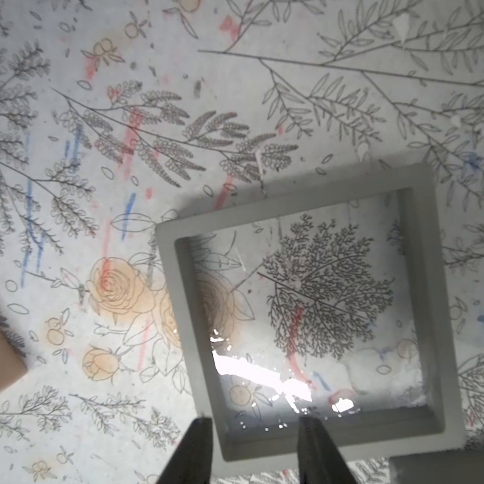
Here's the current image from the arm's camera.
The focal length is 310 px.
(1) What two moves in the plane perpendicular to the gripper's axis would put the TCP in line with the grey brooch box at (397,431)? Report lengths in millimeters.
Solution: right by 61 millimeters, down by 37 millimeters
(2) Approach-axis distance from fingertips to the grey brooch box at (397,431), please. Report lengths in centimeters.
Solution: 2.8 centimeters
